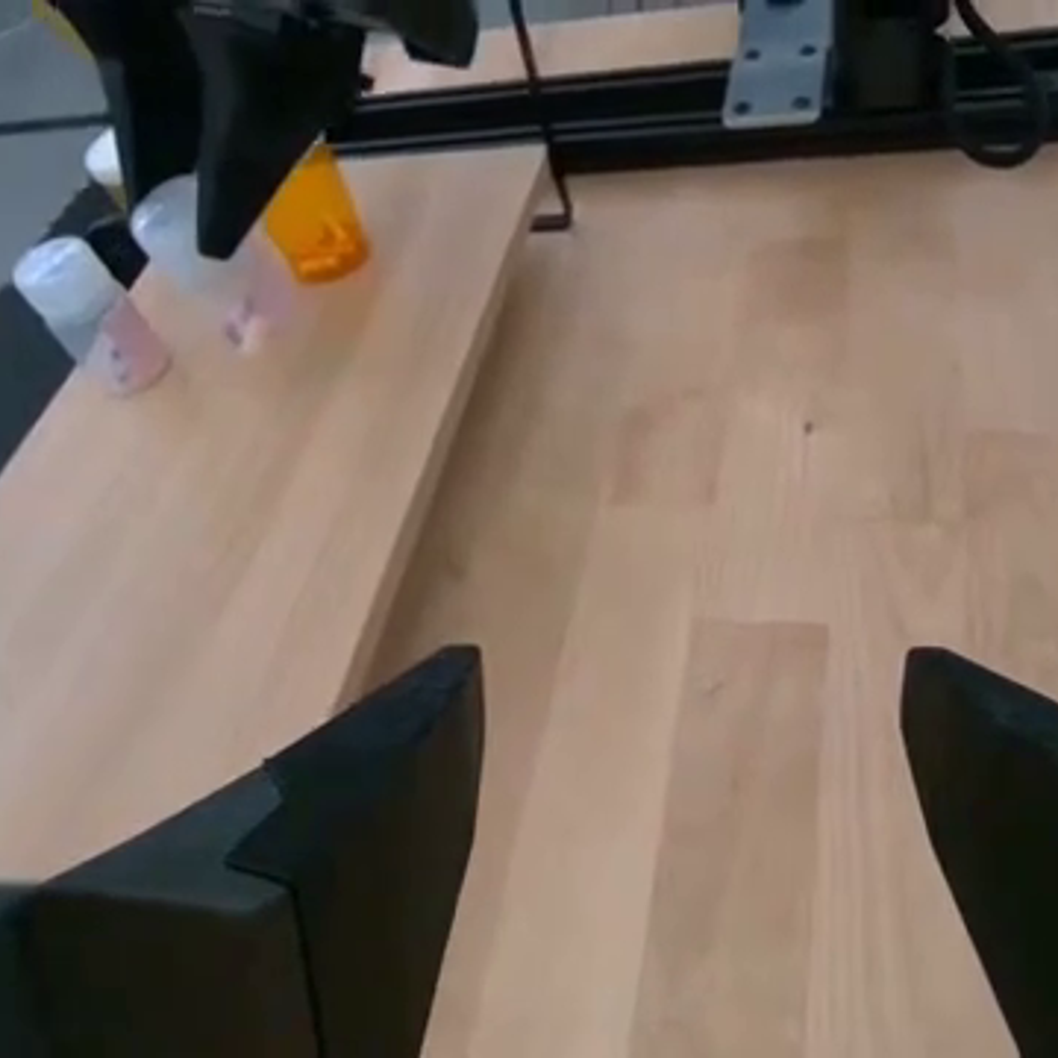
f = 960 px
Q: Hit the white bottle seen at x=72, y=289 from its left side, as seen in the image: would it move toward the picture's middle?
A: yes
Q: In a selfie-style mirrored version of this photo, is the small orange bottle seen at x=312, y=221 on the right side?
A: yes
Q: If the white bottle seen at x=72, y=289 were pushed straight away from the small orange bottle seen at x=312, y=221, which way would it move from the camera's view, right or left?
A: left
